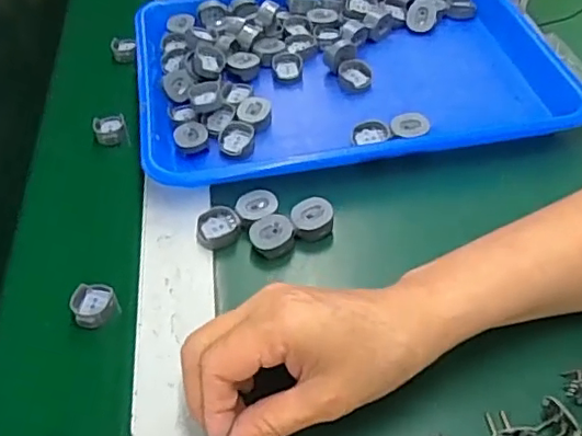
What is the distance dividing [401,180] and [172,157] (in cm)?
16.9

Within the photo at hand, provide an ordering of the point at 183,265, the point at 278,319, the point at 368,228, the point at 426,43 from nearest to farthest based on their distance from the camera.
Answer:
1. the point at 278,319
2. the point at 183,265
3. the point at 368,228
4. the point at 426,43

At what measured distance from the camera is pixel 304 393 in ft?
1.000

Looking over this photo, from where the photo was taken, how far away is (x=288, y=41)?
55.5 cm

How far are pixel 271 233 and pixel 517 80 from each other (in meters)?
0.260

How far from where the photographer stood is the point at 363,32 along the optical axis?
54.9 centimetres

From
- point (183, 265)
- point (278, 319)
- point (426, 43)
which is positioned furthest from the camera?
point (426, 43)

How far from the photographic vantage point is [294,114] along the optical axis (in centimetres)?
50.4

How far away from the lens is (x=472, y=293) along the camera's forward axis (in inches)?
12.77

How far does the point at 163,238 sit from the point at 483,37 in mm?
347

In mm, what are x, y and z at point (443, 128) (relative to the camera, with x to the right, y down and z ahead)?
(113, -66, 476)

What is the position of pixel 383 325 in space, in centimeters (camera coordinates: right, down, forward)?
(4.4, 5.2, 31.1)

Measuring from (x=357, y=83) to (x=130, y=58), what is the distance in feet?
0.706

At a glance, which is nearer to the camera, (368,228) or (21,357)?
(21,357)

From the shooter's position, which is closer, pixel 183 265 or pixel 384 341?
pixel 384 341

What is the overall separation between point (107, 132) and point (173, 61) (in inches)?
3.50

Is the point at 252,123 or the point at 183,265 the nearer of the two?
the point at 183,265

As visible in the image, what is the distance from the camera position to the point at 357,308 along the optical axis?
1.029 ft

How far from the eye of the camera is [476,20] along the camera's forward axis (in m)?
0.593

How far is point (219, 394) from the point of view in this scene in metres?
0.305

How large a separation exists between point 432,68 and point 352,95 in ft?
0.271

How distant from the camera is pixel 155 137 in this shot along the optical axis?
0.463 metres

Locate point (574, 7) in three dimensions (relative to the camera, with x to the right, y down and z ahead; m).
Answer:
(0.933, -0.695, 2.134)
